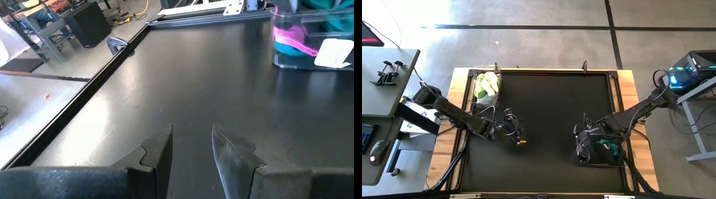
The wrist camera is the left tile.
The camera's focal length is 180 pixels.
the white label at column 334, row 52 lateral displacement (m):
right by 0.240
the white label at column 334, row 52 z distance from camera (m):
0.285
gripper-frame vertical shift to the white label at column 334, row 52 (m):
up by 0.031
